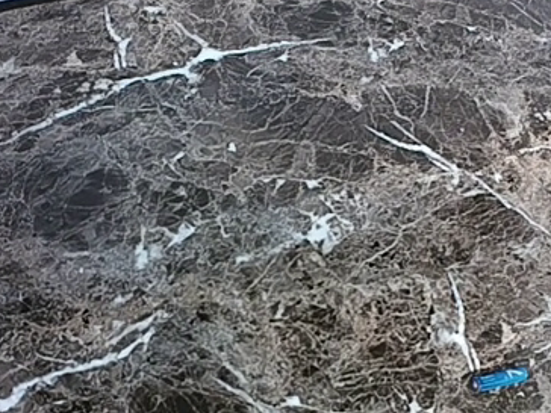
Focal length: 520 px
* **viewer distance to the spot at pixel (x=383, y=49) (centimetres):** 42.3
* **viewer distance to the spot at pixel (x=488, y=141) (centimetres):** 40.4
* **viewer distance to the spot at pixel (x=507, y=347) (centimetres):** 33.1
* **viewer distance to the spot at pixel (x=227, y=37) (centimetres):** 39.8
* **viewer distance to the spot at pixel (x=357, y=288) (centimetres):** 33.0
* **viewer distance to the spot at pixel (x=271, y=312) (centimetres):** 31.3
